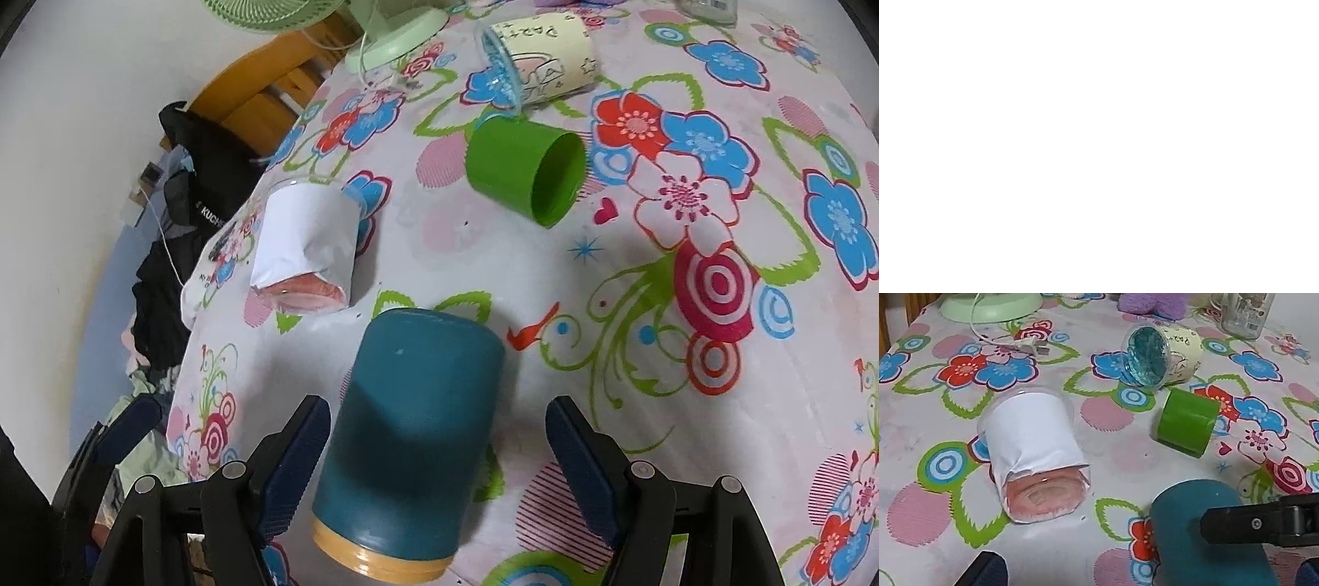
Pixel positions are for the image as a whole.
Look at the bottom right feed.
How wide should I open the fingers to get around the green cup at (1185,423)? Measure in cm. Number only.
4.7
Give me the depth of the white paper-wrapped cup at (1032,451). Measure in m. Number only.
0.205
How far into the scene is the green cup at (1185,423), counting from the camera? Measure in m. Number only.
0.300
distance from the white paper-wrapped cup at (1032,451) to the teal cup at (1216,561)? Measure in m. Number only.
0.126
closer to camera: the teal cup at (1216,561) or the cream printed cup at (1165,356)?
teal cup
